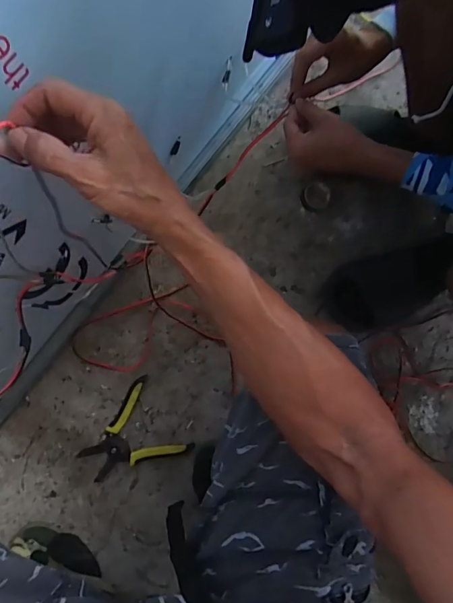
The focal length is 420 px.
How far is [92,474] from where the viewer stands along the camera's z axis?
659mm

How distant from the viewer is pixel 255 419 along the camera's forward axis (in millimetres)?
415

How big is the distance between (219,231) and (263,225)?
77 millimetres

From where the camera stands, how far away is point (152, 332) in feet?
2.247

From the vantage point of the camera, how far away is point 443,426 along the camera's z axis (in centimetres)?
76.7

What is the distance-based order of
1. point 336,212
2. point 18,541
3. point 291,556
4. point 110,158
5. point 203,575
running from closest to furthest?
1. point 110,158
2. point 291,556
3. point 203,575
4. point 18,541
5. point 336,212

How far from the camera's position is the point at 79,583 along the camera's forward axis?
19.49 inches

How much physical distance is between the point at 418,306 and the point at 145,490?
0.554 m

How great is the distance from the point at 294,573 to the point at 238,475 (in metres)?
0.101

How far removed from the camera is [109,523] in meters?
0.664

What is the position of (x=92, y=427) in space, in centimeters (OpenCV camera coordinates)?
(-20.9, 19.6, 66.1)

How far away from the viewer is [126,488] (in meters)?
0.665

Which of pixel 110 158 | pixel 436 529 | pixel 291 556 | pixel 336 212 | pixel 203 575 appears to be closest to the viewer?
pixel 436 529

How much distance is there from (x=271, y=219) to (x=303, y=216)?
5.9cm

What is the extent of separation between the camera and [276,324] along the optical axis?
32.6cm

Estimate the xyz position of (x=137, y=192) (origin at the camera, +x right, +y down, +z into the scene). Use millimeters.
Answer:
(-63, -78, 303)

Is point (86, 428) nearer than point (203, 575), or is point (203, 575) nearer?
point (203, 575)

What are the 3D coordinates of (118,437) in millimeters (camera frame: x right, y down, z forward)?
(-168, 214, 665)

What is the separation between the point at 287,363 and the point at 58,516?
522 millimetres

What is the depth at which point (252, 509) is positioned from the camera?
1.409ft

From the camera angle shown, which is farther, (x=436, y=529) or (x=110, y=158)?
(x=110, y=158)

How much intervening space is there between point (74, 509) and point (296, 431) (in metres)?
0.476

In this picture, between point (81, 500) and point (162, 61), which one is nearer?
point (162, 61)
